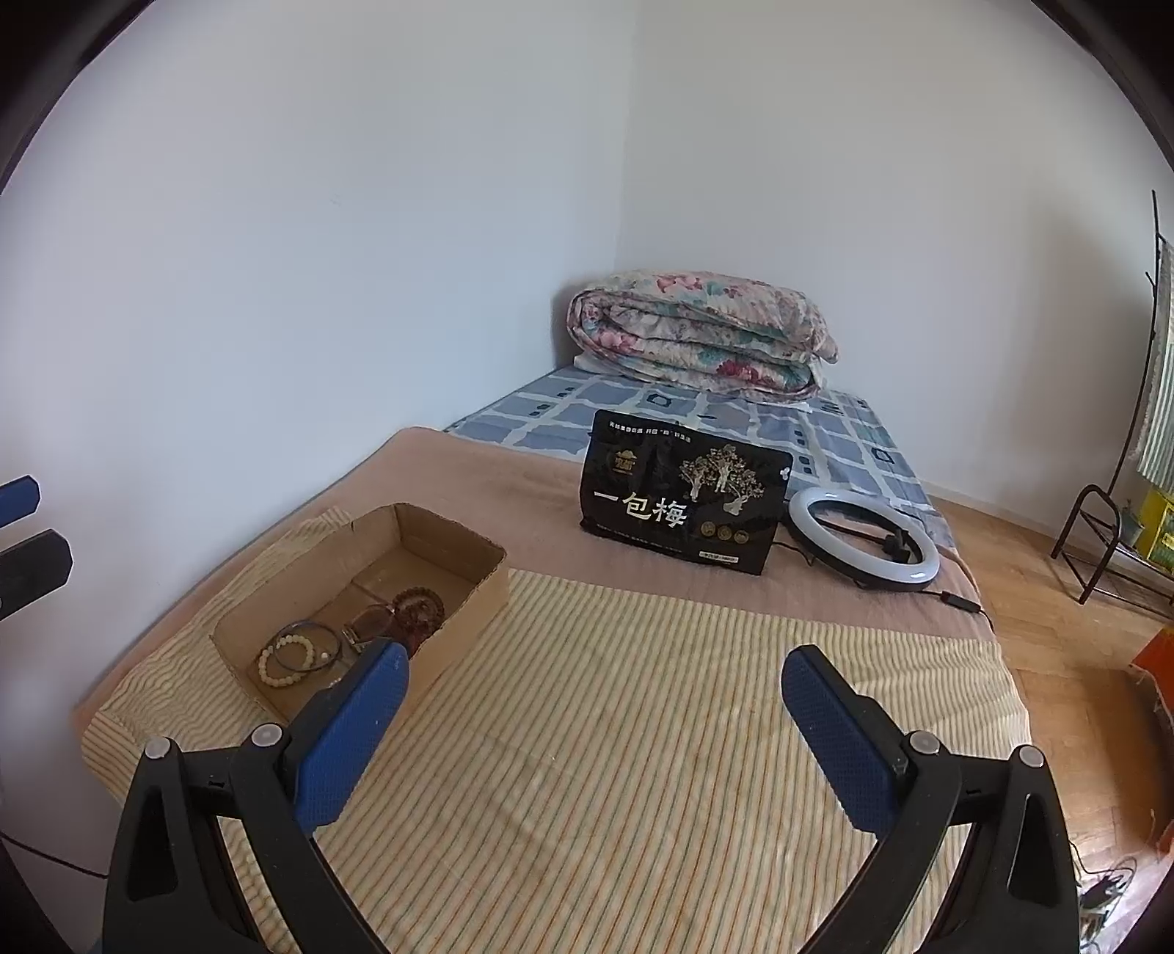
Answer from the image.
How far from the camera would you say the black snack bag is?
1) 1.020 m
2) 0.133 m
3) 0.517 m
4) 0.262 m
3

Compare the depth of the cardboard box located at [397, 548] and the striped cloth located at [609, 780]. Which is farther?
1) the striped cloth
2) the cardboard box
2

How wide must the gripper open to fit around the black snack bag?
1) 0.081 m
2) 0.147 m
2

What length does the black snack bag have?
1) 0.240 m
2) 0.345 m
1

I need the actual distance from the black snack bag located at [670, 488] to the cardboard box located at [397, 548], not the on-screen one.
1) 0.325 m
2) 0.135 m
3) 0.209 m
1

